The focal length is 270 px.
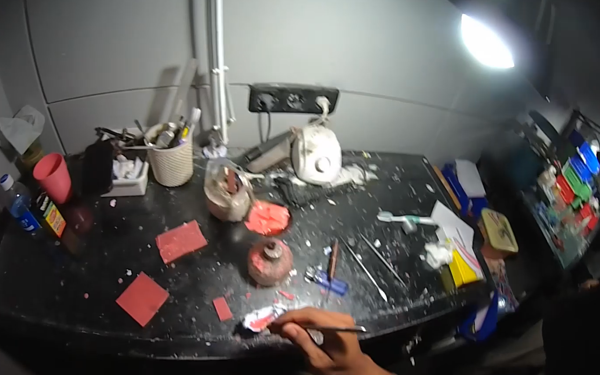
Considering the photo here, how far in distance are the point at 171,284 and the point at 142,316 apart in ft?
0.255

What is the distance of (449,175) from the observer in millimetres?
908

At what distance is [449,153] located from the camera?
91.2cm

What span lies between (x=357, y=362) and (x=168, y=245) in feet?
1.205

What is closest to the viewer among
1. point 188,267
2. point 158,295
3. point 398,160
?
point 158,295

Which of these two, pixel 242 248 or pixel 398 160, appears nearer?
pixel 242 248

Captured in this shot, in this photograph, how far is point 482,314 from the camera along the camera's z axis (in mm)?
563

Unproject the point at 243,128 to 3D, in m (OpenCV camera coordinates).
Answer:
(-0.138, -0.147, 0.644)

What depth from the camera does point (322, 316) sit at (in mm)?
288

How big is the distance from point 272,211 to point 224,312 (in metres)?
0.181

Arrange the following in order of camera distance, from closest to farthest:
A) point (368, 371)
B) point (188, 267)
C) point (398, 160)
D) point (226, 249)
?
point (368, 371) → point (188, 267) → point (226, 249) → point (398, 160)

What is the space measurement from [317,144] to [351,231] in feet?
0.678

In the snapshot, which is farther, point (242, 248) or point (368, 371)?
point (242, 248)

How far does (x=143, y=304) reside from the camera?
0.355 m

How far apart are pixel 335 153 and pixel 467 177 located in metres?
0.629

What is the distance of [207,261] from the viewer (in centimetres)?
44.3

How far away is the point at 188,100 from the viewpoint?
0.551 m

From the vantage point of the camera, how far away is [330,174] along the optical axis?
2.003 feet

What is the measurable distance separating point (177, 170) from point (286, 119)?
0.318 meters

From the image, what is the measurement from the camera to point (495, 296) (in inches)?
23.91

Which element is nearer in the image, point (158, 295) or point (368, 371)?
point (368, 371)

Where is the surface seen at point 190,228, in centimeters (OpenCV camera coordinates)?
(-20.5, 7.7, 47.3)

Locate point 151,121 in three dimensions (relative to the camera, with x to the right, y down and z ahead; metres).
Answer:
(-0.346, -0.161, 0.557)
